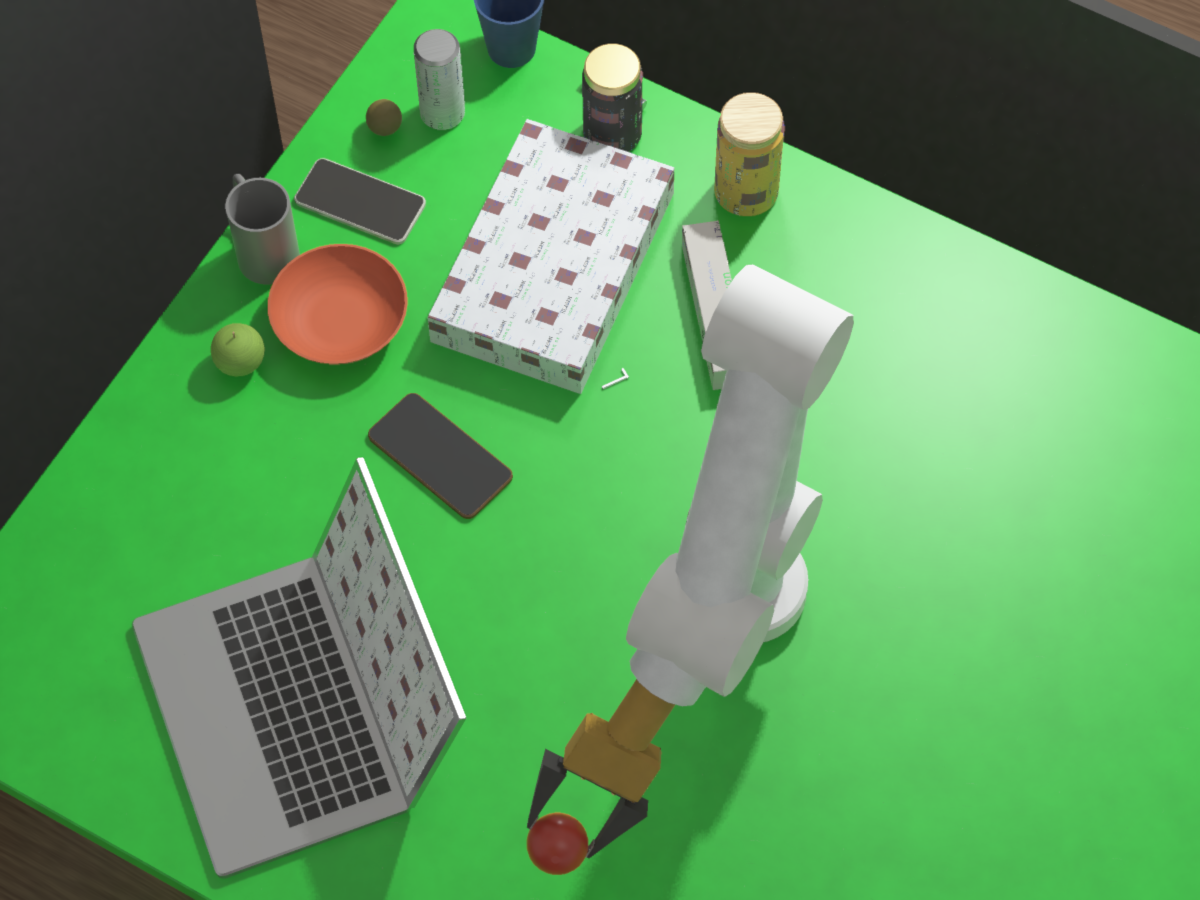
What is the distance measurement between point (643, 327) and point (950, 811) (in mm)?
662

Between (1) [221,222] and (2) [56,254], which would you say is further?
(1) [221,222]

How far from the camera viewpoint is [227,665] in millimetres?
2986

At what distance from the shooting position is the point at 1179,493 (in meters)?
3.089

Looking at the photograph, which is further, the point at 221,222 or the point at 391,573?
the point at 221,222

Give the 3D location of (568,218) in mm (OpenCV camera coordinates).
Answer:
(-36, -263, 3198)

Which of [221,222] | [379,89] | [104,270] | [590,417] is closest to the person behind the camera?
[590,417]

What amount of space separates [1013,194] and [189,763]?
4.316 ft

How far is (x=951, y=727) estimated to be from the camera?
2960mm

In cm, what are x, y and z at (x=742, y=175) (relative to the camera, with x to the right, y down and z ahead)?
(16.1, -31.0, 318.5)

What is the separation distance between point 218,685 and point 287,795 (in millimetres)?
148

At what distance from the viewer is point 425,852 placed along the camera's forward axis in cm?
289.8

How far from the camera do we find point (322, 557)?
3.020 m

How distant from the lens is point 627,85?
10.461 feet

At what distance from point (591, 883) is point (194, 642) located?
1.639 feet

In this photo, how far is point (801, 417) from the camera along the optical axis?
2669 millimetres

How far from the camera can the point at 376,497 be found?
288.0 cm
